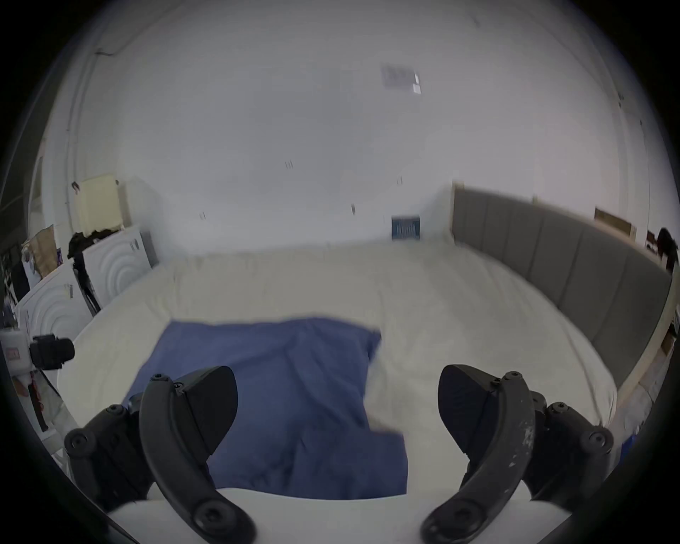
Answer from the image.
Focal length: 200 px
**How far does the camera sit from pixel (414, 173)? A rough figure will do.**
101cm

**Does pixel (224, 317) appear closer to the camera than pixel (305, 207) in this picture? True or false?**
true

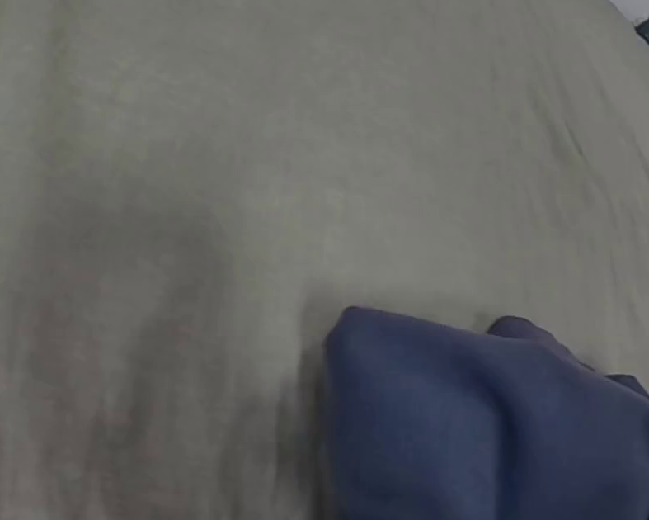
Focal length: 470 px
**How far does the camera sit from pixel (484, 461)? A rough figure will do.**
11cm

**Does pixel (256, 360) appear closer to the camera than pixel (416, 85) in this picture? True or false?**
true

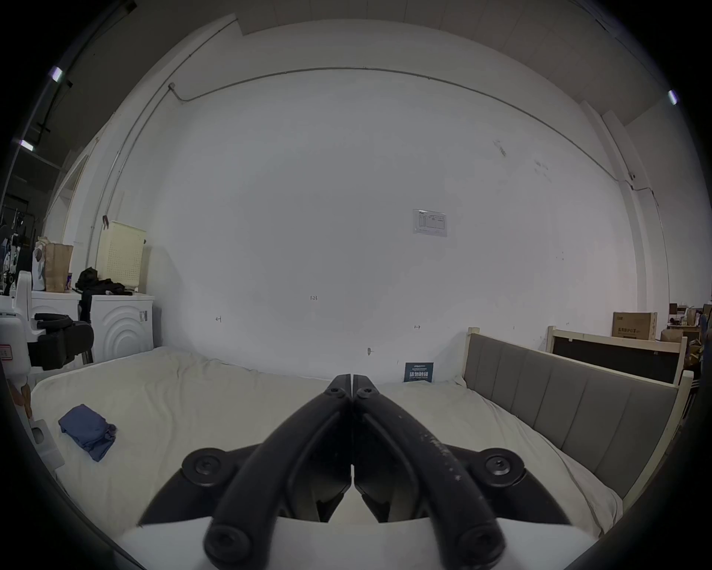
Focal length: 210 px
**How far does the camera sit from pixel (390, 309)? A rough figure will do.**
119cm

